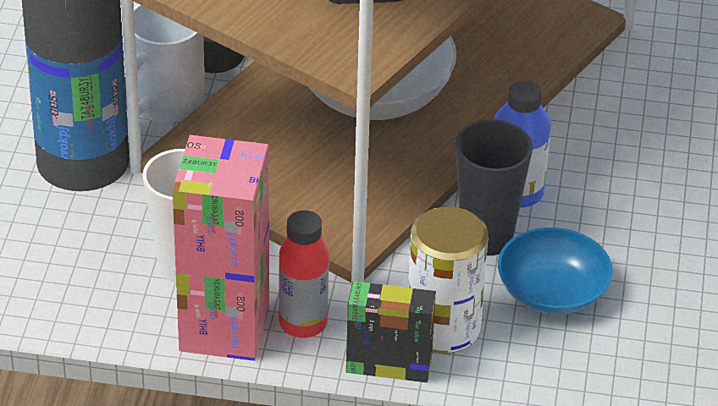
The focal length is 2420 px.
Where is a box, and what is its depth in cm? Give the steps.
Location: (389, 331)
Edges: (347, 326), (432, 337)
Size in the image = √((432 - 347)² + (337 - 326)²) = 86 px
Actual size ≈ 7.3 cm
Distance = focal length · actual size / size in the image = 2420 · 7.3 / 86 = 205.4 cm
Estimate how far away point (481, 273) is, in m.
2.08
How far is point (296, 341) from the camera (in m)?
2.13
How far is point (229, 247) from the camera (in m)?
2.02
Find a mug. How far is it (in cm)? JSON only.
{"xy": [168, 67], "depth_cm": 229.7}
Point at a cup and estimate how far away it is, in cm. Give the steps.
Location: (493, 176)
Edges: (494, 119), (494, 255)
Size in the image = 255 - 119 = 136 px
Actual size ≈ 12.7 cm
Distance = focal length · actual size / size in the image = 2420 · 12.7 / 136 = 226.0 cm
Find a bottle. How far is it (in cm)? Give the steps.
Location: (303, 277)
Edges: (279, 273), (328, 273)
Size in the image = 328 - 279 = 49 px
Actual size ≈ 4.2 cm
Distance = focal length · actual size / size in the image = 2420 · 4.2 / 49 = 207.4 cm
